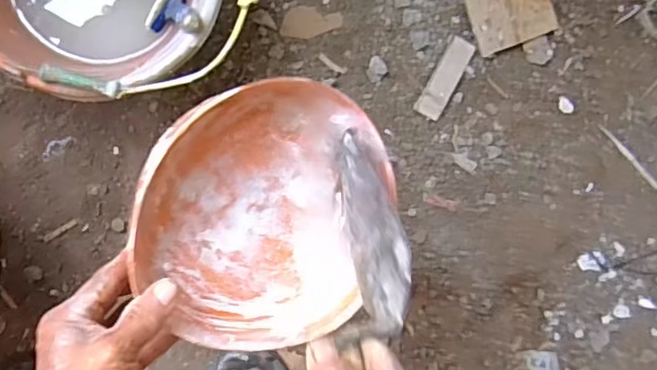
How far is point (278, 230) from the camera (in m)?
0.434
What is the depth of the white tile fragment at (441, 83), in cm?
84.7
